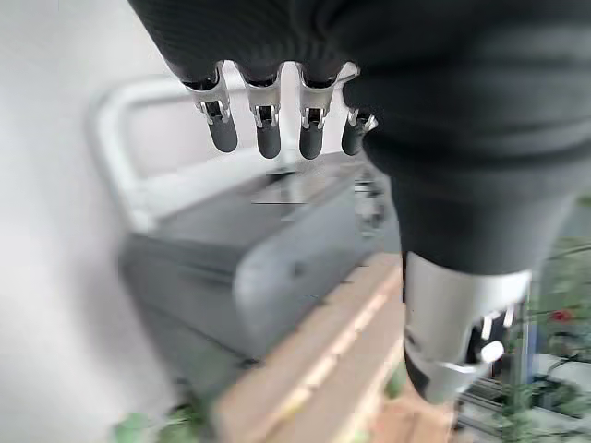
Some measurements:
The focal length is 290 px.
Question: How far is pixel <291, 276> from me, looking through this camera, in centimeters?
Answer: Pixel <291, 276> sits about 34.5 cm away.

Question: Compared with pixel <78, 105>, is pixel <252, 14> farther from the camera? True or false?
Answer: false

Question: So how far away from us is pixel <218, 111> in this picture, in centimeters?
Answer: That's 14.6 cm.

Question: How far is pixel <7, 173> beyond pixel <447, 294> as seen from the camera, in centimeters?
Answer: Just about 37.7 cm.

Question: From where this photo was taken, how far away is pixel <6, 299>, in centimeters?
Answer: About 45.6 cm from the camera.

